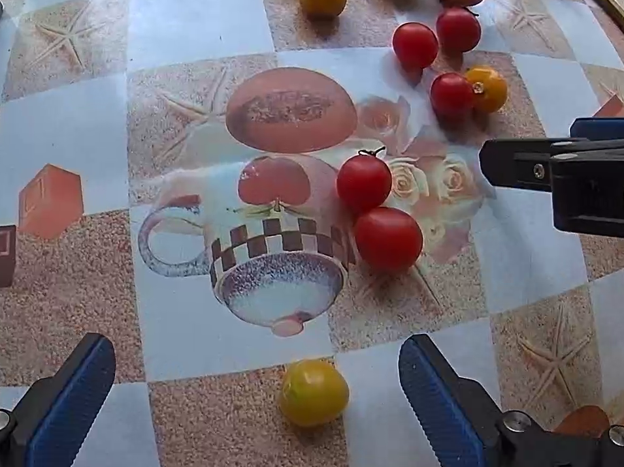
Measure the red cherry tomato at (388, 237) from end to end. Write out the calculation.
Physical size ≈ 2.1 cm
Edges: (388, 207), (388, 270)
Size in pixels = 270 − 207 = 63 px
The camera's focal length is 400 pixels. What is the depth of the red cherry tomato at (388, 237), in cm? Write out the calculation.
Depth = focal length × physical size / size in pixels = 400 × 2.1 / 63 = 13.3 cm
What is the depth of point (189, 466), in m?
0.123
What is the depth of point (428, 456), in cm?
12.4
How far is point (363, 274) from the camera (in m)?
0.143
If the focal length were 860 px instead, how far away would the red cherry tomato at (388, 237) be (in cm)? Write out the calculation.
Depth = focal length × physical size / size in pixels = 860 × 2.1 / 63 = 28.7 cm
